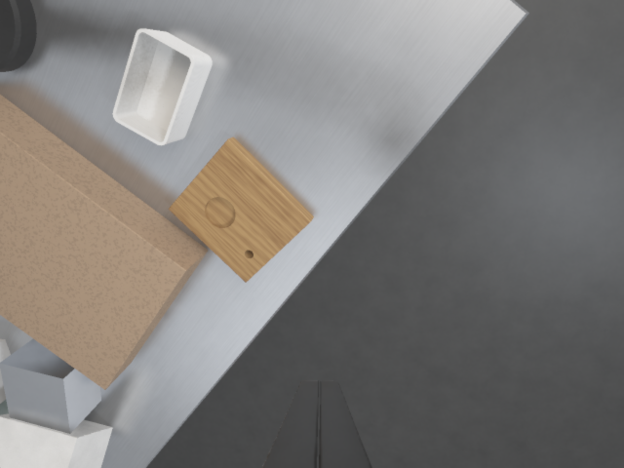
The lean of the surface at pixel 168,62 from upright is 90 deg.
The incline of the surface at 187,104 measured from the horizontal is 90 deg.
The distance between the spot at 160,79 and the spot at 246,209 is 13.1 cm.
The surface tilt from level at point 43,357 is 90 deg.
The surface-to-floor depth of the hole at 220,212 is 0.4 cm.
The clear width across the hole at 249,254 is 0.9 cm.
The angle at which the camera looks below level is 66 deg.
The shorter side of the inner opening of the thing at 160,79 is 4.5 cm.
